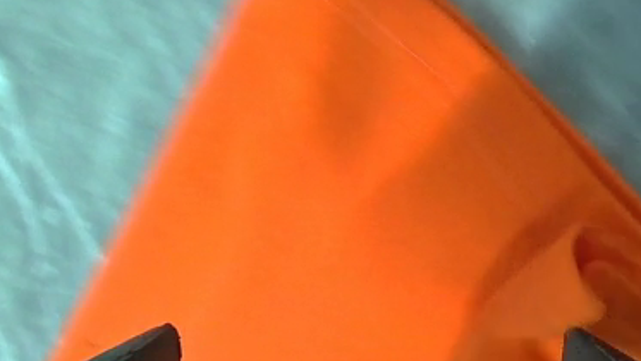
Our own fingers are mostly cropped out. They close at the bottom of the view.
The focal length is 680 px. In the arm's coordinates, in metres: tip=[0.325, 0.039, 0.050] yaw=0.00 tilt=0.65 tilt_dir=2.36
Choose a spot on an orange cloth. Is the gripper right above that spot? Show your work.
Orange cloth: at (372, 232)
Spot straight below the gripper: (433, 286)
Gap right in the image ≈ -0.019 m
Gap up in the image ≈ 0.011 m
Image right, in the arm's axes = (cos(yaw), sin(yaw)) = (cos(0.00), sin(0.00)) = (1.000, 0.000)
Image up, in the arm's axes = (-sin(yaw), cos(yaw)) = (0.000, 1.000)
Move = gap right × image right + gap up × image up = -0.019 × (1.000, 0.000) + 0.011 × (0.000, 1.000) = (-0.019, 0.011) m
Goal = tip + move = (0.325, 0.039) + (-0.019, 0.011) = (0.306, 0.050) m
Length of the move = √((-0.019)² + 0.011²) = 0.022 m
Lined up (within 0.02 m)? 0.022 ≥ 0.02, so no
